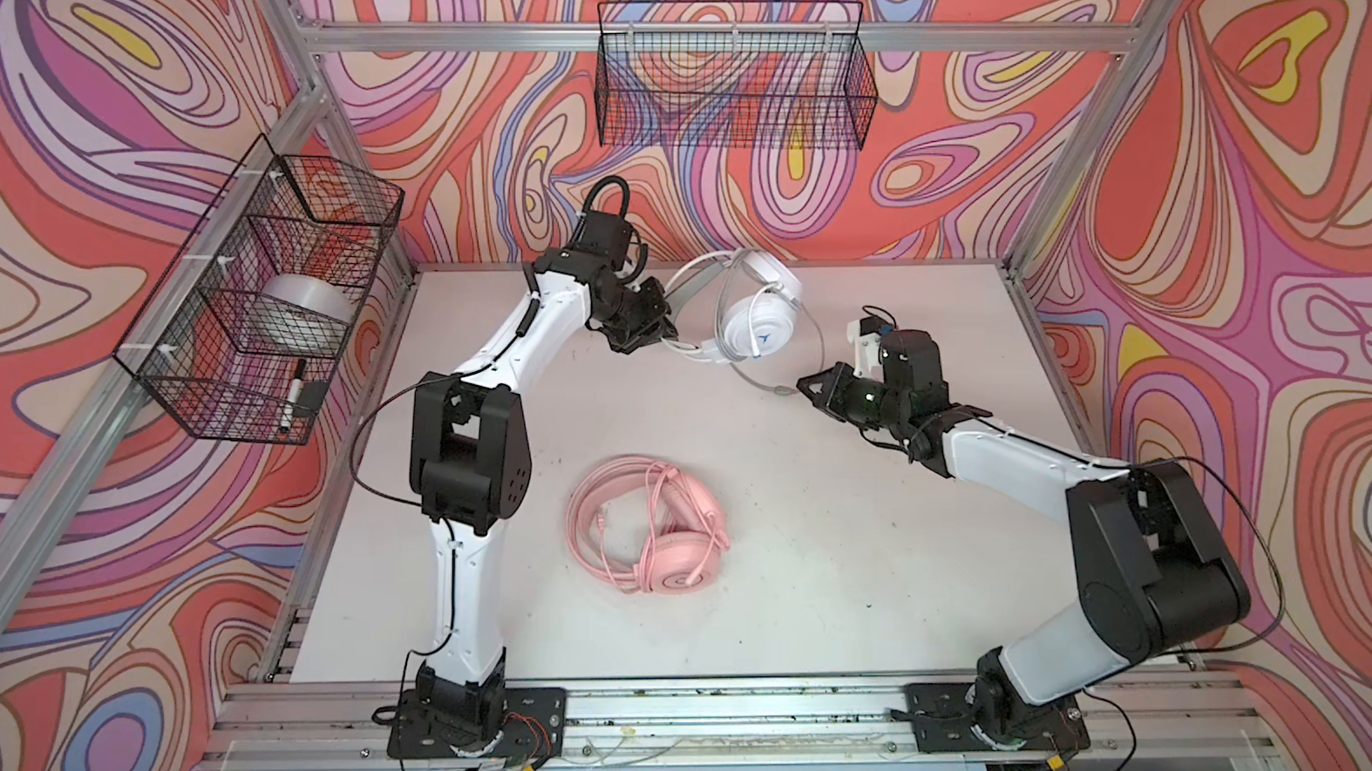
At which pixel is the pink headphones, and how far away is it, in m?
(688, 546), 0.794 m
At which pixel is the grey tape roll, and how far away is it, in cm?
(322, 298), 75.1 cm
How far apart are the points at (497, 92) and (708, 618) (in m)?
0.840
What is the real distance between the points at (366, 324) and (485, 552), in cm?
70.0
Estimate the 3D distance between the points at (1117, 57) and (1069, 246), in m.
0.317
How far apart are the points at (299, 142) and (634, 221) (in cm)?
55.1
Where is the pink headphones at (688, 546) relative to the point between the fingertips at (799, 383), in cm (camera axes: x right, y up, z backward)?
-16.3, -19.1, 13.2
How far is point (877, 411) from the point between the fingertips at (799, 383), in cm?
14.6
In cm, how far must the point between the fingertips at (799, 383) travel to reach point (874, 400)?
14.9
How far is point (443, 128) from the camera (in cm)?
105.9
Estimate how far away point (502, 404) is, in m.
0.544
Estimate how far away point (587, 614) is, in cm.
83.5
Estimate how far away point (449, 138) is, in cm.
107.1
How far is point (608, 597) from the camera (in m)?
0.831
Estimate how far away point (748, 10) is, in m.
0.934
